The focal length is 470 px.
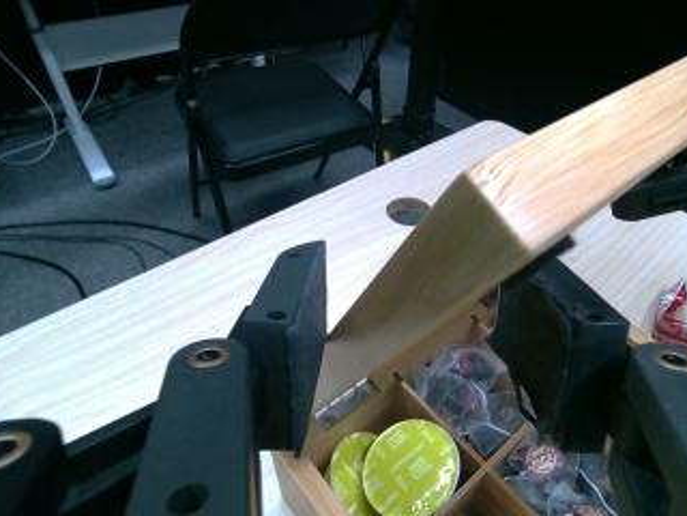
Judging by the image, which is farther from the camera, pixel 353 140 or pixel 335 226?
pixel 353 140

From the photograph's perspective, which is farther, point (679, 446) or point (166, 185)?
point (166, 185)

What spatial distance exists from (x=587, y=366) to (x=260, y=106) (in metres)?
1.14

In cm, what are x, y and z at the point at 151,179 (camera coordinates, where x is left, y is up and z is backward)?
(66.2, 27.2, -166.0)

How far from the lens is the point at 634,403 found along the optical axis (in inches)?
2.49

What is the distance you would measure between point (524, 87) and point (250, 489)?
60.93 inches

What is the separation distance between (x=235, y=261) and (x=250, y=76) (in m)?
0.94

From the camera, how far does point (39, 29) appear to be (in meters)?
1.55

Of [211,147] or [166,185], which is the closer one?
[211,147]

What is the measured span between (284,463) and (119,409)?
0.17 metres

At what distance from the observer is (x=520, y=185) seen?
0.06 m

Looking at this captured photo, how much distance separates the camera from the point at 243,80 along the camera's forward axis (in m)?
1.22

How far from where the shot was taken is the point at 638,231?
47.4cm

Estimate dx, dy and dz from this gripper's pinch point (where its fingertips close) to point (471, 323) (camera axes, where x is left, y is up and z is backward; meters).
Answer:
(-0.067, -0.036, -0.189)

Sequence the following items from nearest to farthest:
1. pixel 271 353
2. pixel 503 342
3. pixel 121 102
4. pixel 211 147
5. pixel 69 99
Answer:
pixel 271 353 < pixel 503 342 < pixel 211 147 < pixel 69 99 < pixel 121 102

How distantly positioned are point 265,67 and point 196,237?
53.3cm

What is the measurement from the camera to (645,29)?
104.4 cm

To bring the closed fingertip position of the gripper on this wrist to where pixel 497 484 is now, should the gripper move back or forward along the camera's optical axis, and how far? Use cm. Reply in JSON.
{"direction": "forward", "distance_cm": 11.5}

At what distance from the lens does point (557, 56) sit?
4.123ft

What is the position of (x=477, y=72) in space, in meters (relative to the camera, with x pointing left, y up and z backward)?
(-0.450, 0.622, -1.527)

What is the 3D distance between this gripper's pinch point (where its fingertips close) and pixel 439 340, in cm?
18.6

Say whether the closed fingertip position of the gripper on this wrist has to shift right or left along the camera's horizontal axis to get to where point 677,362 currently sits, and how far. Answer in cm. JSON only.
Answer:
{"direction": "right", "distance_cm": 3.2}

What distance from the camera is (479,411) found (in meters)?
0.26

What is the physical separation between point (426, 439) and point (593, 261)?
0.983 ft

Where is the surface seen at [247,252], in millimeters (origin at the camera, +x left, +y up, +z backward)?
(91, 5, -459)

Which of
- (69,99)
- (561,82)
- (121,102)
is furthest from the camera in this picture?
(121,102)

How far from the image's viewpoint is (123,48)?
1768 mm
